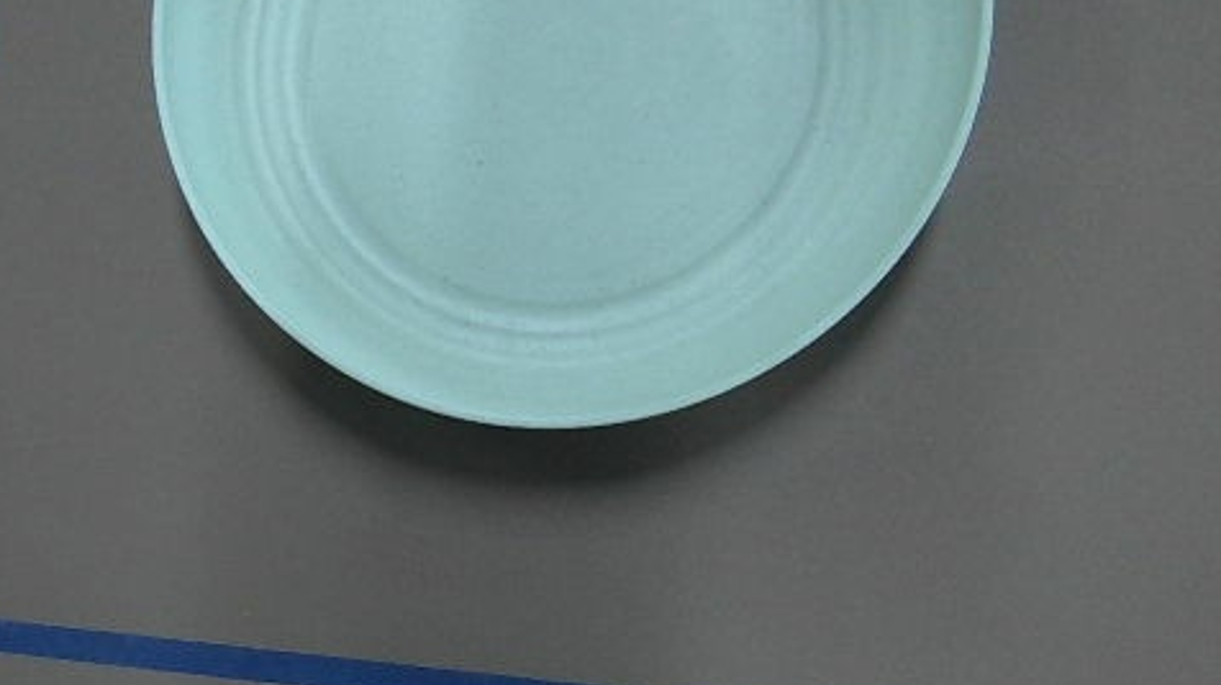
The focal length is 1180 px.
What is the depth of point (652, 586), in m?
0.343
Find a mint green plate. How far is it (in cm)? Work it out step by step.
Pixel: (552, 160)
Edges: (173, 161), (955, 161)
Apparent size = 955 − 173 = 782 px
Physical size ≈ 21.3 cm
Distance from the camera = focal length × physical size / apparent size = 1180 × 21.3 / 782 = 32.1 cm
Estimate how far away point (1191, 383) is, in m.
0.326
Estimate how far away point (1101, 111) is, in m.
0.332
